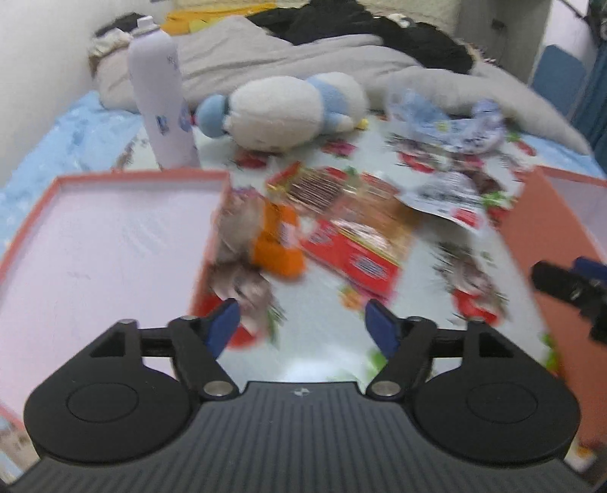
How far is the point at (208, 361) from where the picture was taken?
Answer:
The z-distance from the camera to the point at (208, 361) is 7.0 cm.
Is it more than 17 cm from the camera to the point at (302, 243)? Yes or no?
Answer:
Yes.
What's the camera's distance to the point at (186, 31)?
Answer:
From where the picture was taken, the point at (186, 31) is about 103.7 cm away.
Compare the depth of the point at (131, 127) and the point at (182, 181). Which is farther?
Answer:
When the point at (131, 127) and the point at (182, 181) are compared by camera distance, the farther is the point at (131, 127).
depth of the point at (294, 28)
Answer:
The distance from the camera to the point at (294, 28) is 67.5 cm.
